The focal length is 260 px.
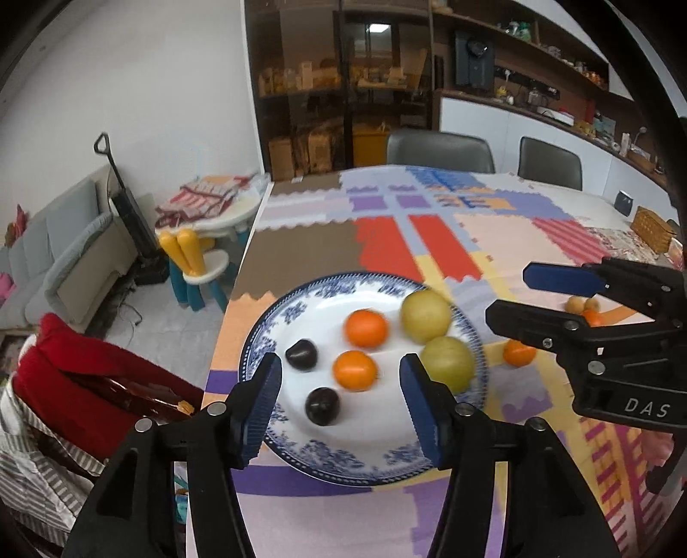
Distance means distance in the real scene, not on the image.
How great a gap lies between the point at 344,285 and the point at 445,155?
613mm

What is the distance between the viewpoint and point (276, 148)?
1148 mm

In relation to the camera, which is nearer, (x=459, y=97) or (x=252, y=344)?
(x=252, y=344)

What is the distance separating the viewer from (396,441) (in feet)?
0.56

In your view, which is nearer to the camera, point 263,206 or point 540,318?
point 540,318

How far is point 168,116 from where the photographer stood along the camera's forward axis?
106.5 cm

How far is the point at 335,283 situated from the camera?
292mm

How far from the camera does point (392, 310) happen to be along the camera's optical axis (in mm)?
267

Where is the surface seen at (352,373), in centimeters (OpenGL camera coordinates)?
(0.9, -6.1, -19.1)

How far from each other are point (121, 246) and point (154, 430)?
80.38 inches

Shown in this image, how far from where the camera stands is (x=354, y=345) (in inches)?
9.22

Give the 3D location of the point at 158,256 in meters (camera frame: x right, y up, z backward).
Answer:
(-1.310, 0.260, -1.557)

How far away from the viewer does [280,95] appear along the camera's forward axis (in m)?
0.94

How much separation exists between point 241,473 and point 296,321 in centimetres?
15.3

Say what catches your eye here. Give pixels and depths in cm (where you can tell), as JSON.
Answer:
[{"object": "orange", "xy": [518, 352], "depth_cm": 19.7}, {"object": "wicker basket", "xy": [652, 229]}, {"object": "blue-and-white plate", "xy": [365, 465], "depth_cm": 15.3}]

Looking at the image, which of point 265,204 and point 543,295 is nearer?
point 543,295

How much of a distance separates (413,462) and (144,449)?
0.537ft

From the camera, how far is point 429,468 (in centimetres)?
14.5
